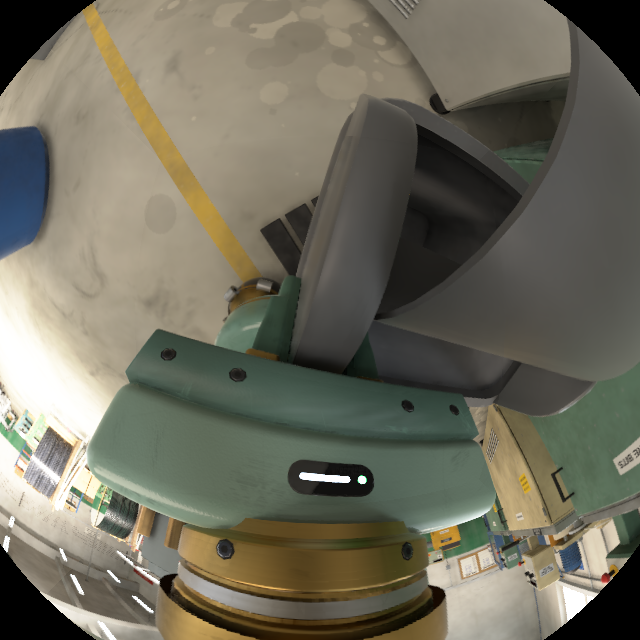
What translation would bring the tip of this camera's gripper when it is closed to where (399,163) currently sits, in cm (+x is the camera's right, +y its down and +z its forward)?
(2.7, -3.3, -9.3)

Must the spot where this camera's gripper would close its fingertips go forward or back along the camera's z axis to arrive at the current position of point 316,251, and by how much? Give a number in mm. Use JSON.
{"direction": "back", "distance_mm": 63}

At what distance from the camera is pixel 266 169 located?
1.589 feet

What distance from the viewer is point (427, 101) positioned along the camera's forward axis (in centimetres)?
37.3

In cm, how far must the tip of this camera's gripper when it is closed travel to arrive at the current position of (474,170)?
19.4

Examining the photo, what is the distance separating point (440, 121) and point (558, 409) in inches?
11.78

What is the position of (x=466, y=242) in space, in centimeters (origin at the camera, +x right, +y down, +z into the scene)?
(28.6, -15.1, 38.1)

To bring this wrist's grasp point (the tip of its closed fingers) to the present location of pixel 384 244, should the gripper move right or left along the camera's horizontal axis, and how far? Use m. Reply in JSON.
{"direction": "right", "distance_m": 0.021}

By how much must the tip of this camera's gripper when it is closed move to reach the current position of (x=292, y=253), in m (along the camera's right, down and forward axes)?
(-0.069, -0.158, 0.443)

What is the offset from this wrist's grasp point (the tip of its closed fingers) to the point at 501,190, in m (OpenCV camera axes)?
(0.187, -0.116, 0.011)

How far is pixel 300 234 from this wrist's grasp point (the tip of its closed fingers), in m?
0.465

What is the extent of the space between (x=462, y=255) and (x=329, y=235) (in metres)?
0.439

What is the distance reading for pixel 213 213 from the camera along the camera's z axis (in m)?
0.534

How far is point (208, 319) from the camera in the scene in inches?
27.92

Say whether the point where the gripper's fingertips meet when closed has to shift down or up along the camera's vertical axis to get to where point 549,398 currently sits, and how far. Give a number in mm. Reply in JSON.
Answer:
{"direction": "down", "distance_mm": 105}

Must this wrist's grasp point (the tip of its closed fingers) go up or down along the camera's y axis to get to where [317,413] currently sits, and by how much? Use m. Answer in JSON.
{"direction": "down", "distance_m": 0.039}

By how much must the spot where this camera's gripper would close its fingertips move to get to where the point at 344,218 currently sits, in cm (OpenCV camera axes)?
(1.0, -1.3, -9.1)

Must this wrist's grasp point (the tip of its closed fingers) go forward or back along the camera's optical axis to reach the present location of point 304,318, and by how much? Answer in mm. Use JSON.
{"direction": "back", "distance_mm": 78}

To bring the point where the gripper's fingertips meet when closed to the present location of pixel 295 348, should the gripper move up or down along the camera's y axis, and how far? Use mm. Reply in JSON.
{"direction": "down", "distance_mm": 26}

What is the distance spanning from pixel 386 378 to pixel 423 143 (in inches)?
9.18
